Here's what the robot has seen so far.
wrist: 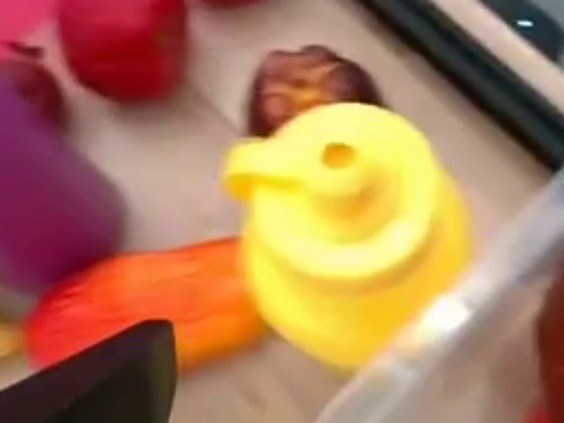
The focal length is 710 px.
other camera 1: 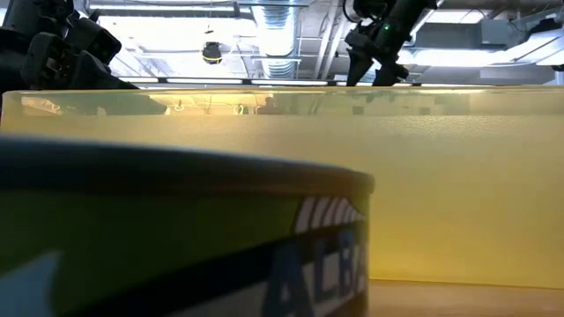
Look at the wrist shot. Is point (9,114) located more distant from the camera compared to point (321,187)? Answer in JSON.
{"answer": true}
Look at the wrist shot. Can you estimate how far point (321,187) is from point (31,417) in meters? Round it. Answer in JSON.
{"answer_m": 0.09}
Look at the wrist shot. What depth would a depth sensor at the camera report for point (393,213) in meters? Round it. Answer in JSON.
{"answer_m": 0.16}
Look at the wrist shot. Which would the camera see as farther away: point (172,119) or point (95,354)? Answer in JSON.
{"answer": "point (172,119)"}
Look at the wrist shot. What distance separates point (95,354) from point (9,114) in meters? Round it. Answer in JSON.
{"answer_m": 0.20}
